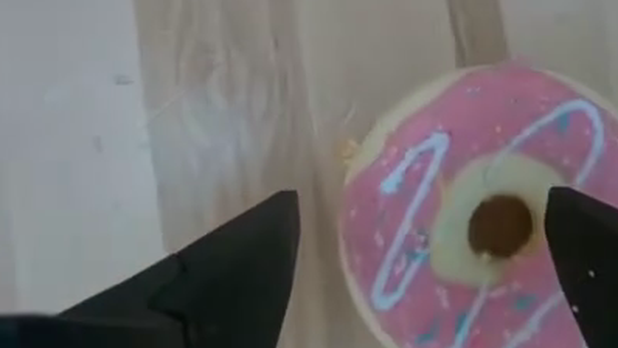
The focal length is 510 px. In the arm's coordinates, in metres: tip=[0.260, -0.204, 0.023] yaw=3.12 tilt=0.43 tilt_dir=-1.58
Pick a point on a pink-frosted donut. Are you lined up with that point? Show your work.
Pink-frosted donut: at (503, 230)
Where the gripper would land: (427, 206)
Offset right in the picture: about 0.018 m
Offset up in the picture: about -0.007 m
Picture right, in the arm's axes = (cos(yaw), sin(yaw)) = (cos(3.12), sin(3.12)) = (-1.000, 0.022)
Picture up, in the arm's axes = (-sin(yaw), cos(yaw)) = (-0.022, -1.000)
Move = offset right * picture right + offset up * picture up = 0.018 * (-1.000, 0.022) + (-0.007) * (-0.022, -1.000) = (-0.018, 0.007) m
Goal = tip + move = (0.260, -0.204) + (-0.018, 0.007) = (0.242, -0.197) m
Length of the move = sqrt((-0.018)^2 + 0.007^2) = 0.019 m
Lined up (within 0.02 m)? 0.019 < 0.02, so yes
